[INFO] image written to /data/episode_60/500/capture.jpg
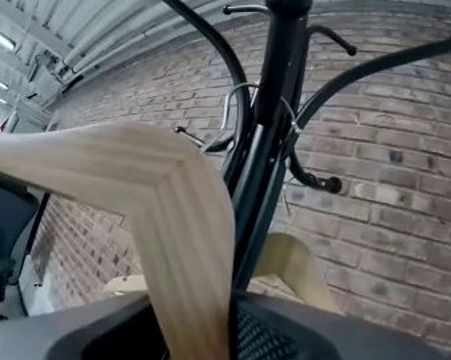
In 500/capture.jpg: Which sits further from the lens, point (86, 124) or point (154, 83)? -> point (86, 124)
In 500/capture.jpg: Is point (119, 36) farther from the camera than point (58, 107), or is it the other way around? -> point (58, 107)
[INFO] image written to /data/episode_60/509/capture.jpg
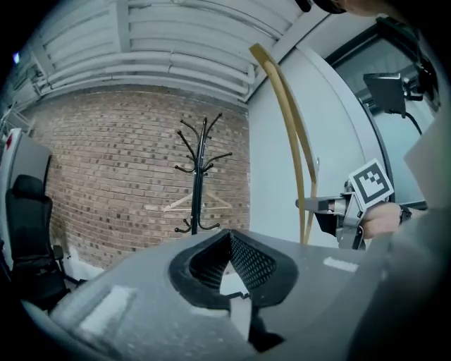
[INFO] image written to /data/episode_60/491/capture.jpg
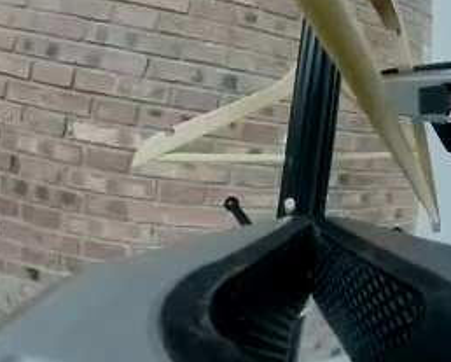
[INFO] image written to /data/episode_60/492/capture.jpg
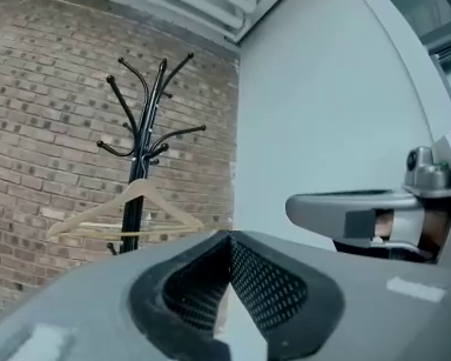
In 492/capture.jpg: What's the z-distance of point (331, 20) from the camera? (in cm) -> approx. 57cm
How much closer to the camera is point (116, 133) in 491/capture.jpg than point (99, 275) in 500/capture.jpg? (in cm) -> 15cm
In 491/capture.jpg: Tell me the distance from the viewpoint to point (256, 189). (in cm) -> approx. 70cm
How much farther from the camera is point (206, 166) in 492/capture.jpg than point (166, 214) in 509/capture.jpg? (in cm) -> 25cm
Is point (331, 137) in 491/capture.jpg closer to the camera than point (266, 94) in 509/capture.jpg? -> yes
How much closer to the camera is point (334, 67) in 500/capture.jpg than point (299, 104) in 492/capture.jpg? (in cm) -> 11cm
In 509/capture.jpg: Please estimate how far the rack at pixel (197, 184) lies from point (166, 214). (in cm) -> approx. 53cm
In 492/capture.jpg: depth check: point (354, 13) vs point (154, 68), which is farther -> point (154, 68)
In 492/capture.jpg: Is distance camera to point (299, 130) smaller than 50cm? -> no
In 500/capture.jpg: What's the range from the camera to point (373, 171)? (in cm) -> approx. 49cm
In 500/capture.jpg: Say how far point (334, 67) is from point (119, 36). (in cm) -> approx. 164cm
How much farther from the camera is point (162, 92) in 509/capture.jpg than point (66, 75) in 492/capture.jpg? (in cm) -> 31cm
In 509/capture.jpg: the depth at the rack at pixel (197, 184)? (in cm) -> approx. 57cm
